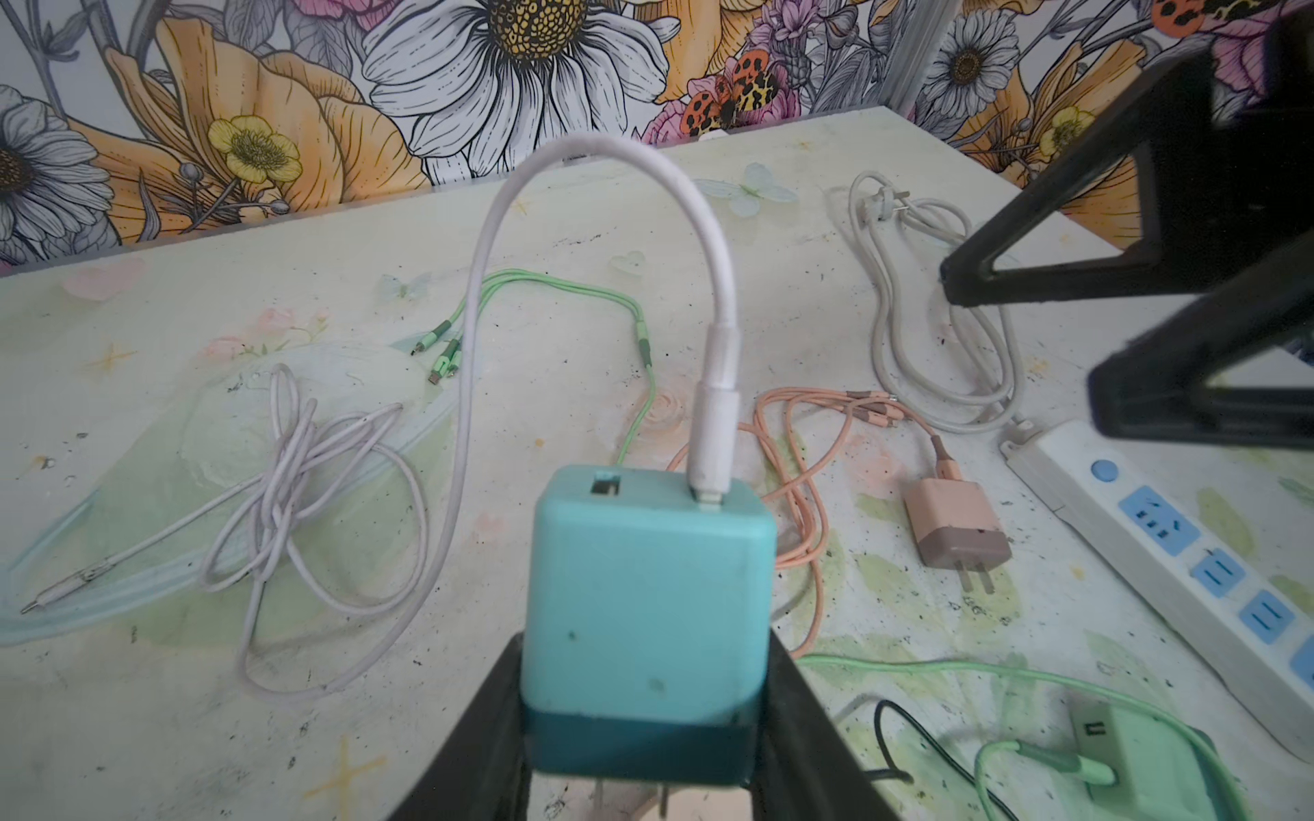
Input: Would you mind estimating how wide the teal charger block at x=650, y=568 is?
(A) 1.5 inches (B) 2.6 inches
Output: (A)
